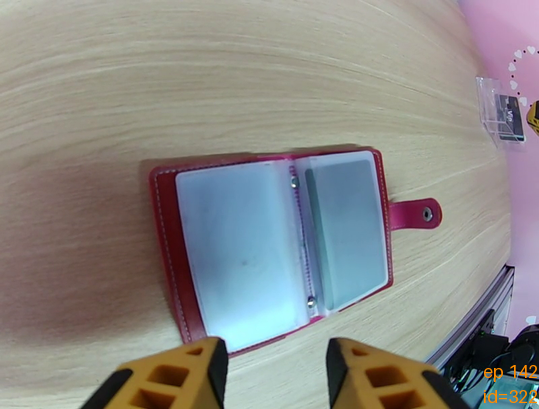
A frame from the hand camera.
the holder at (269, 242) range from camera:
14.6 cm
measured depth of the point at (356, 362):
7.0 cm
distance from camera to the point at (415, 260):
22.4 cm
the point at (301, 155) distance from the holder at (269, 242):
5.5 cm
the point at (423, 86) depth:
24.3 cm
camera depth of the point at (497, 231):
36.6 cm
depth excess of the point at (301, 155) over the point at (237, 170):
2.5 cm
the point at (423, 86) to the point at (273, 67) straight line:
18.3 cm
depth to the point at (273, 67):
15.9 cm
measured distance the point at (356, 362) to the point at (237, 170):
10.2 cm
